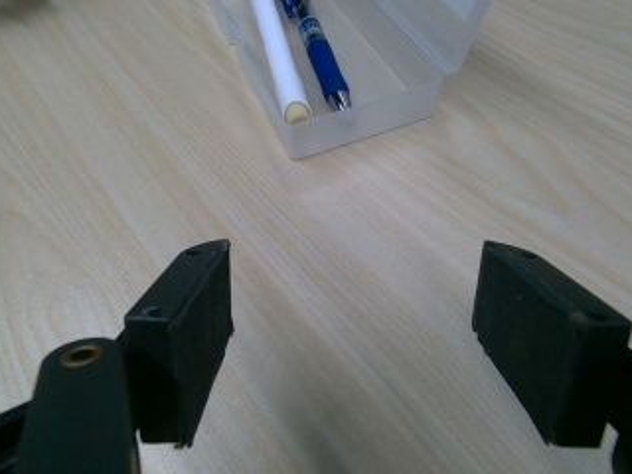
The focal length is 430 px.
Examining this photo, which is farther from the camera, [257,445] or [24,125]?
[24,125]

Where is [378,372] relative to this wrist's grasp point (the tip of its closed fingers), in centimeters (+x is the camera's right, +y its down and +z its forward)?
(1.2, 3.6, 2.1)

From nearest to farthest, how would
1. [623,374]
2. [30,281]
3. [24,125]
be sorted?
[623,374] < [30,281] < [24,125]

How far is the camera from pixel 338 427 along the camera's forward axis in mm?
125

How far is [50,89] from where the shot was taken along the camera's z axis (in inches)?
8.40

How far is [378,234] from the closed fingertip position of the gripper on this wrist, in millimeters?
52

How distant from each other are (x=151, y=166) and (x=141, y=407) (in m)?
0.14

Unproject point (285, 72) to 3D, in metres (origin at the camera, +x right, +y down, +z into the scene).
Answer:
(-0.014, -0.074, 0.192)

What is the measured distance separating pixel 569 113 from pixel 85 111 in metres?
0.23

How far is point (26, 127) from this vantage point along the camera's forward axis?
0.652ft

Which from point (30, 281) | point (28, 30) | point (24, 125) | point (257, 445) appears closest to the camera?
point (257, 445)

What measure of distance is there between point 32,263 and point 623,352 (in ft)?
0.59

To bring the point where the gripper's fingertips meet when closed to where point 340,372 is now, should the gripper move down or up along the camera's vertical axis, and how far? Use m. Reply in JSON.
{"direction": "down", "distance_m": 0.036}

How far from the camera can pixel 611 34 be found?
0.22 metres

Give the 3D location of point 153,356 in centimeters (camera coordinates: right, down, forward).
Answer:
(-2.5, 1.8, 6.6)

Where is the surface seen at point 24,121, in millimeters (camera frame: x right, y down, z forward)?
(-139, -55, 201)

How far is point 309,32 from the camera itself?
0.695ft

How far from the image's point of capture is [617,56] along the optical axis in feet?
0.70

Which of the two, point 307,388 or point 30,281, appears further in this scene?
point 30,281

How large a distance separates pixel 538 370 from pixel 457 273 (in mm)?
76

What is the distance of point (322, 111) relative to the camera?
197 mm

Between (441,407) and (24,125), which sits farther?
(24,125)

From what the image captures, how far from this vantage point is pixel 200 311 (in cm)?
7.7

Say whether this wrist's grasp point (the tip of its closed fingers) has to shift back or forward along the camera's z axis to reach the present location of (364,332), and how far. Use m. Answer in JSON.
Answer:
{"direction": "forward", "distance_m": 0.028}

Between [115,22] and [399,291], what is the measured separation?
22.5cm

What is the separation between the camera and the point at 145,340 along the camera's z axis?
0.07 metres
